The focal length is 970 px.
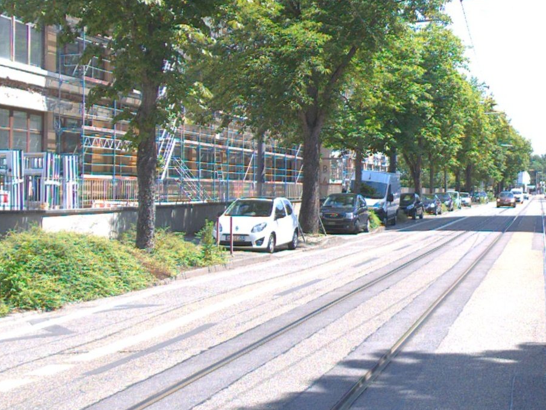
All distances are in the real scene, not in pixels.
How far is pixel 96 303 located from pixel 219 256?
7.15m

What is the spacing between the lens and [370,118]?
43.3 metres

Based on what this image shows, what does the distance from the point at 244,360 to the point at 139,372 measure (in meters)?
0.94

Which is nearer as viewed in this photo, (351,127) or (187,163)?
(351,127)

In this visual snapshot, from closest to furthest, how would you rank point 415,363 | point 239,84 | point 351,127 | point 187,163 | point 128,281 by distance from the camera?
point 415,363, point 128,281, point 239,84, point 351,127, point 187,163

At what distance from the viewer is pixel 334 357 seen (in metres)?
9.13

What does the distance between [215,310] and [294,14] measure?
2128 cm

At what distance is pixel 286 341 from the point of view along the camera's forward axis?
10.1 meters

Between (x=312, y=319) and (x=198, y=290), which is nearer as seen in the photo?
(x=312, y=319)

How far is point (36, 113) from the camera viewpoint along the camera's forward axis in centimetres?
4252

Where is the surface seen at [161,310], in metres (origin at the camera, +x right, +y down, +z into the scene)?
(-1.47, 1.35, 13.40)

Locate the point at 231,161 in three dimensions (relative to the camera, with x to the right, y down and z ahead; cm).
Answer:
(-294, -304, 7195)

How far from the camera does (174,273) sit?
1875cm

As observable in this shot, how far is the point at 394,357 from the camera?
8793mm

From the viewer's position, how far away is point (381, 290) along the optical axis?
15261 millimetres

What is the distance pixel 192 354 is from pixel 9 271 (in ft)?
17.3

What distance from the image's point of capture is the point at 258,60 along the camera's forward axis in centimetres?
2848

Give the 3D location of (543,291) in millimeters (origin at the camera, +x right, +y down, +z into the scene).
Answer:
(4175, 1285, 14780)

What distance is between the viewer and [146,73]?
64.6ft

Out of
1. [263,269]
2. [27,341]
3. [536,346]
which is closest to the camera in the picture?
[536,346]

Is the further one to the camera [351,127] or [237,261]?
[351,127]

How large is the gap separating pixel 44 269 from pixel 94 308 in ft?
4.73

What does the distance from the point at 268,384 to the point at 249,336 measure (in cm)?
261
